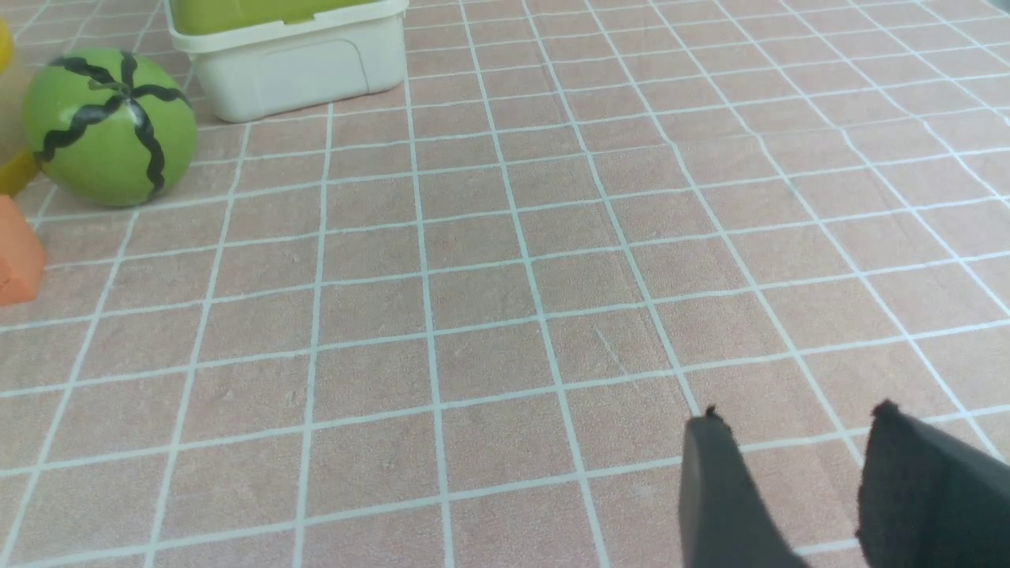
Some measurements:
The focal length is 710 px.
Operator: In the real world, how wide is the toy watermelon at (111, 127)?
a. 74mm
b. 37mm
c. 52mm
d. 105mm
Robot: a. 74mm
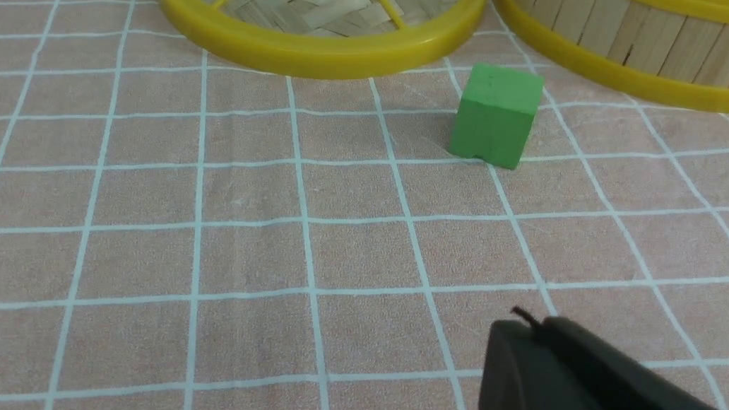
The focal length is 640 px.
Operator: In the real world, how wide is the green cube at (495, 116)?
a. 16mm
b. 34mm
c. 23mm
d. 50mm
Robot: b. 34mm
